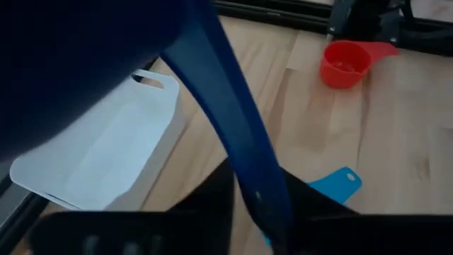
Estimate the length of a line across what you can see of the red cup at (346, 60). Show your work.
Actual size ≈ 10.0 cm
Edge pixels: (322, 78), (373, 42)
Size in pixels = √((373 − 322)² + (78 − 42)²) = 62 px
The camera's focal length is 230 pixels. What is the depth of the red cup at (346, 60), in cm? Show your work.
Distance from the camera = focal length × actual size / size in pixels = 230 × 10.0 / 62 = 37.1 cm
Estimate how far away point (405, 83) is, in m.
0.381
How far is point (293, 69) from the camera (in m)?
0.412
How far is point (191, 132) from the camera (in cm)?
36.0
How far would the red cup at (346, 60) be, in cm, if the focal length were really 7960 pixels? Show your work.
Distance from the camera = focal length × actual size / size in pixels = 7960 × 10.0 / 62 = 1283.9 cm
